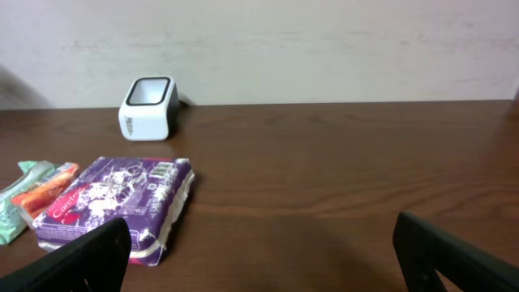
The axial distance from the jaws to the small orange packet @ (x=33, y=201) is 6.3 inches.
The left/right displacement of the small orange packet @ (x=33, y=201) relative to the tool tip is 9.7 inches to the left.
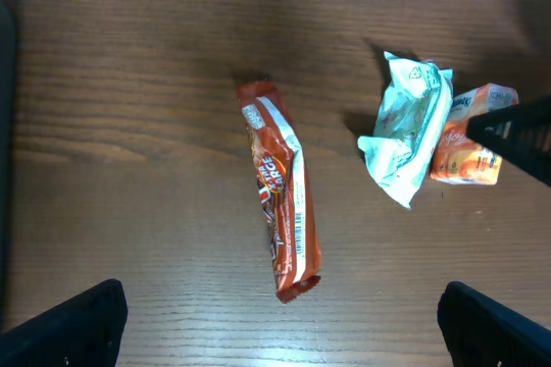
The axial distance from the jaws to the small orange packet @ (x=466, y=163) is 6.3 inches.
The left/right displacement of the small orange packet @ (x=466, y=163) relative to the tool tip is 5.5 inches to the right.
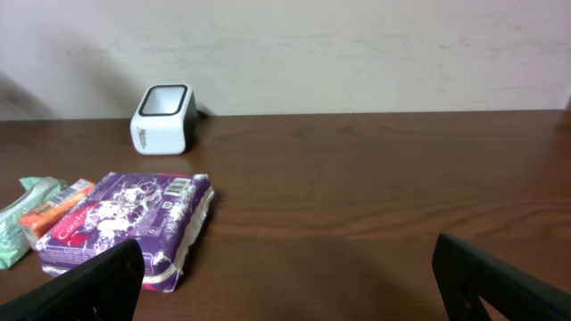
The axial distance from the jaws to the small orange packet @ (x=42, y=218) is 6.4 inches.
The left/right displacement of the small orange packet @ (x=42, y=218) relative to the tool tip is 9.5 inches to the left.
